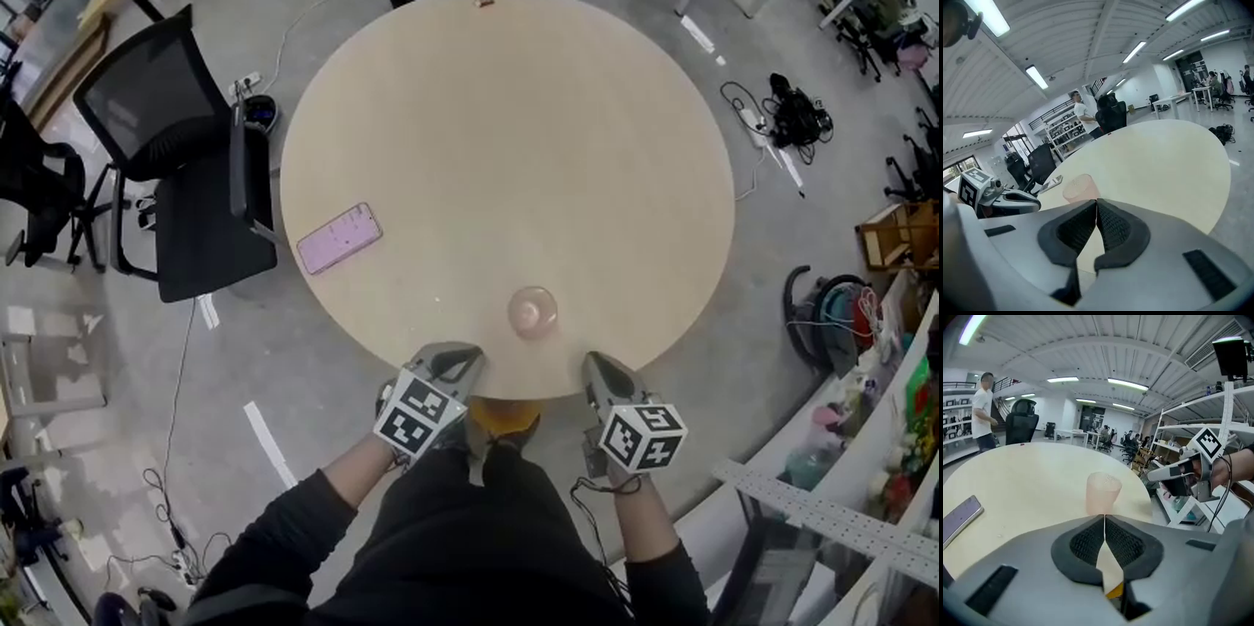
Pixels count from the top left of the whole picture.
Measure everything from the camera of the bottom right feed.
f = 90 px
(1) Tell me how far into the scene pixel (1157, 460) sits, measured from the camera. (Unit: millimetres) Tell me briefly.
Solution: The range from the camera to pixel (1157, 460) is 1975 mm.
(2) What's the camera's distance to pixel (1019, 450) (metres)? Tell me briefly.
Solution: Pixel (1019, 450) sits 0.538 m from the camera.
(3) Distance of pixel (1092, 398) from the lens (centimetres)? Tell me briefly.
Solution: The estimated depth of pixel (1092, 398) from the camera is 455.0 cm.
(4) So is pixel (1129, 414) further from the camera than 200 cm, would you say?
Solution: Yes
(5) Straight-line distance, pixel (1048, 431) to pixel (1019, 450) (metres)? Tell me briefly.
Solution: Pixel (1048, 431) and pixel (1019, 450) sit about 5.265 m from each other.
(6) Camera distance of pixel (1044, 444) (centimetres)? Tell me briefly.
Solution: Looking through the camera, pixel (1044, 444) is about 78.0 cm away.
